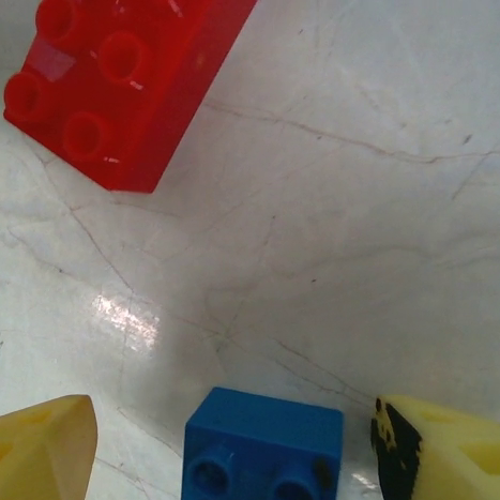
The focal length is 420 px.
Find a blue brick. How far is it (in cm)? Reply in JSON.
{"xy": [260, 454], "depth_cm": 8.3}
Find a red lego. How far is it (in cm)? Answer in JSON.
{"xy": [108, 90], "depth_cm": 8.2}
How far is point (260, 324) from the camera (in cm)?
9.9
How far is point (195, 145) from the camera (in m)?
0.099
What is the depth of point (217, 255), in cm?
10.0
